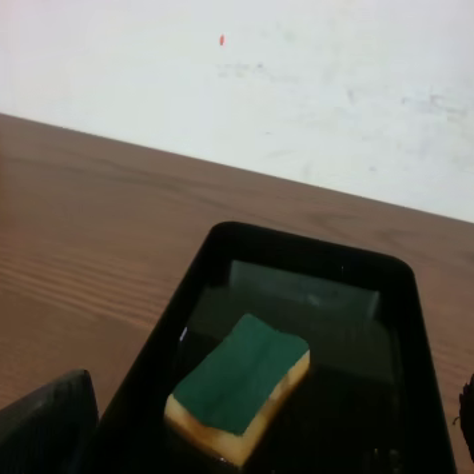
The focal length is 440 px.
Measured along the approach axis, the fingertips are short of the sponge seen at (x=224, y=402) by 115 mm.
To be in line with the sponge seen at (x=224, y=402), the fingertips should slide 31 mm to the left.
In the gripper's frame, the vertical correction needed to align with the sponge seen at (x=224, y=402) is 124 mm down.
